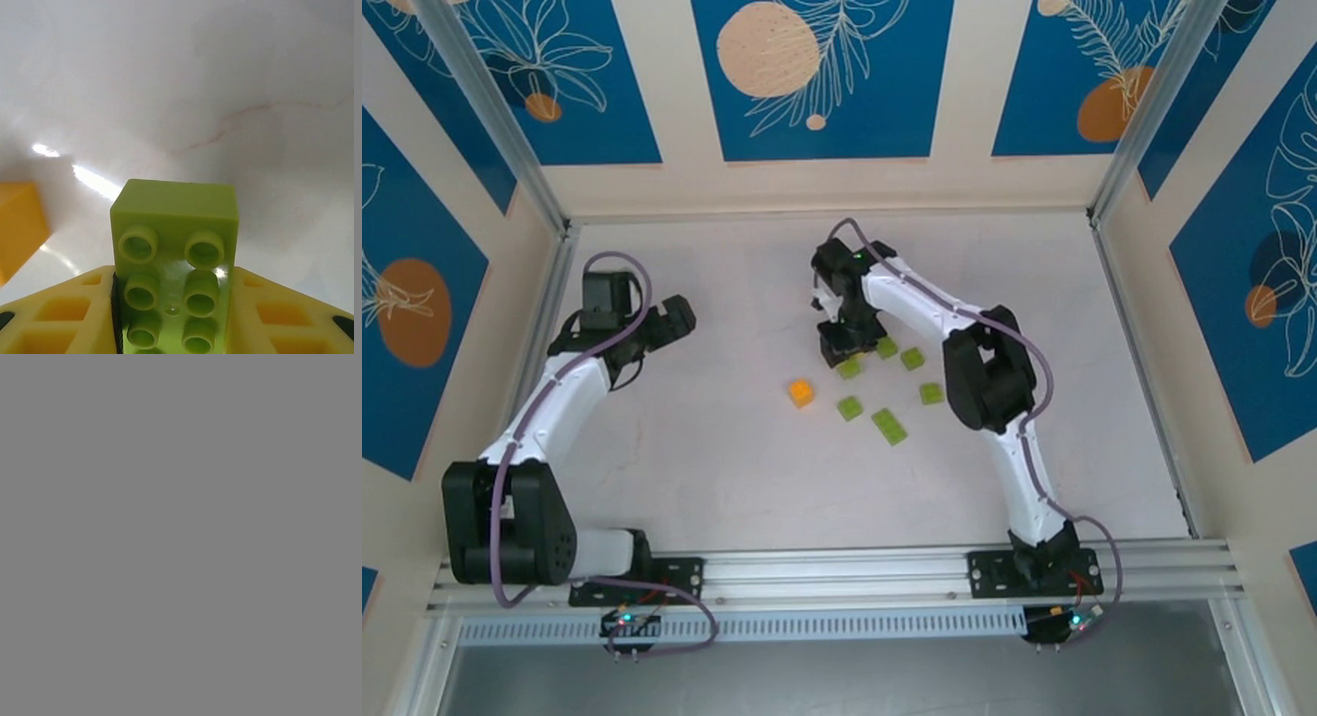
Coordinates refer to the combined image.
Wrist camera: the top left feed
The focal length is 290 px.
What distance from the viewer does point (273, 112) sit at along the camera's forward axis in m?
0.111

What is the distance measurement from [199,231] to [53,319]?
0.041 meters

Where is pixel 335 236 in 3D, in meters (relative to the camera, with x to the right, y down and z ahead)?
(0.069, 0.026, 0.128)

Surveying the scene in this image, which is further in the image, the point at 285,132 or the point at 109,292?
the point at 285,132

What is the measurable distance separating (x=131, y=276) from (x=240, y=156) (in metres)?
0.068

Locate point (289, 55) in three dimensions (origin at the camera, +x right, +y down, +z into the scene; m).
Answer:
(0.039, -0.042, 0.101)

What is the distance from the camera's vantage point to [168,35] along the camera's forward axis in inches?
4.13

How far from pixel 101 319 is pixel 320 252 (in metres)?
0.108

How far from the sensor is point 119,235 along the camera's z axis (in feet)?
0.238

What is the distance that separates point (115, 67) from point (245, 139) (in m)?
0.059

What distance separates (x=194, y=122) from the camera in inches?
4.60

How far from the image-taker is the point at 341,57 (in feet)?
0.326

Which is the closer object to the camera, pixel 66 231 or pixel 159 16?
pixel 159 16

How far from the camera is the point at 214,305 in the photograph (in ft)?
0.240

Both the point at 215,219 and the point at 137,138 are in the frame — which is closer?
the point at 215,219

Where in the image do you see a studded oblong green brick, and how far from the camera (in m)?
[173, 252], 0.073 m

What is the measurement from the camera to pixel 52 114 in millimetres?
125

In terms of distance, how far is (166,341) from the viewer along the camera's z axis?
83mm
